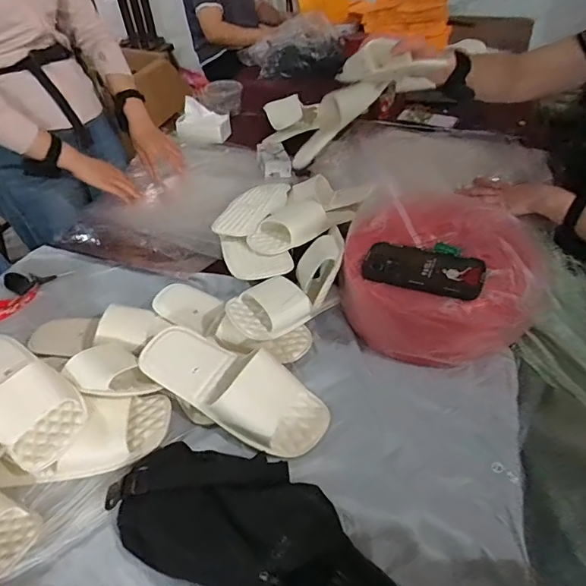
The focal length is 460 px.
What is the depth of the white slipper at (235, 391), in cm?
62.6
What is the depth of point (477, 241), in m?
0.66
